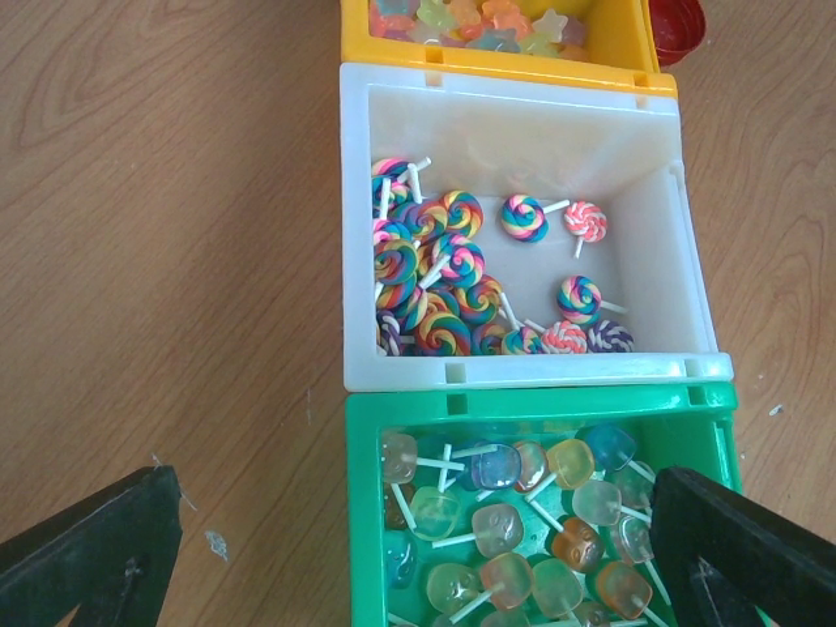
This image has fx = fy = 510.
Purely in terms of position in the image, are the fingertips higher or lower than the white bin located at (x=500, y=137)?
lower
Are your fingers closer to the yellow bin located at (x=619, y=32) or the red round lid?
the yellow bin
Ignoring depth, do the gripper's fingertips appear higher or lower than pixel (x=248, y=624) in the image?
higher
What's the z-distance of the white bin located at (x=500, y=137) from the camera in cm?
approx. 22.2 cm
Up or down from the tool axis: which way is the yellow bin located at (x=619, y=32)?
up
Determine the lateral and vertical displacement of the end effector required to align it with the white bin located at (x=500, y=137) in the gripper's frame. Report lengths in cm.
right 3.7 cm, up 4.8 cm
